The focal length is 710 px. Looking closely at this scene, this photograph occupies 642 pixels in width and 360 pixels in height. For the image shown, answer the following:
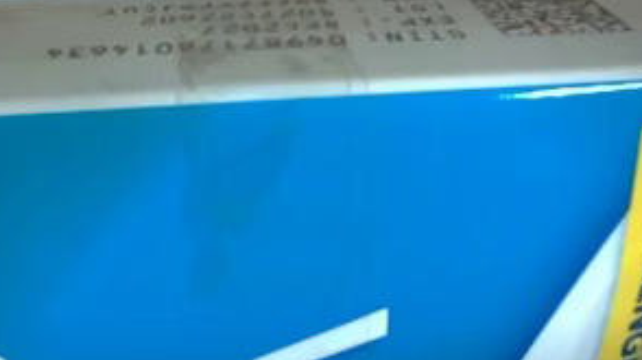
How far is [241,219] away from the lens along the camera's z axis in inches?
2.15

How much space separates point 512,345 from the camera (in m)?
0.065

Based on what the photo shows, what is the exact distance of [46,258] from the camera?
54mm

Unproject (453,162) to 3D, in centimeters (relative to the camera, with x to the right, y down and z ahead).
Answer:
(1.0, -0.1, 5.5)

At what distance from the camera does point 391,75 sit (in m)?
0.052

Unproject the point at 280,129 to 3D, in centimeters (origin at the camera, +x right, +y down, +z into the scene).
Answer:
(-0.3, -0.4, 5.2)

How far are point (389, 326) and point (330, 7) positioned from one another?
28mm

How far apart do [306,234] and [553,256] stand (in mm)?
21

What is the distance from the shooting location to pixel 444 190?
0.184 ft

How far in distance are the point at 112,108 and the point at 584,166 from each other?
3.6 cm

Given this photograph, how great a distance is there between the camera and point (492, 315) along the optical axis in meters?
0.063

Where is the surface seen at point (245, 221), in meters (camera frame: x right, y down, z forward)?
(-0.006, 0.003, 0.055)

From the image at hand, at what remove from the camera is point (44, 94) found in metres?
0.049

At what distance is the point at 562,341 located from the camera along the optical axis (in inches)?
2.58

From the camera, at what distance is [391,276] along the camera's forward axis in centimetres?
5.9

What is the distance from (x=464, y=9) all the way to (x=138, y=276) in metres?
0.035

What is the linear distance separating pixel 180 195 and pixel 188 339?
0.045 ft
